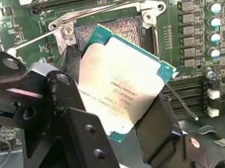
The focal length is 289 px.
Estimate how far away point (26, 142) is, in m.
0.11
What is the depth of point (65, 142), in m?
0.08
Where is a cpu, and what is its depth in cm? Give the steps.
Position in the image: (119, 90)
Opposite edges: (83, 54), (148, 107)
Size in the image = sqrt((148 - 83)**2 + (107 - 54)**2) = 84 px
Real size ~ 4.4 cm
Depth = focal length * real size / size in the image = 289 * 4.4 / 84 = 15.1 cm
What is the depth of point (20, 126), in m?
0.11
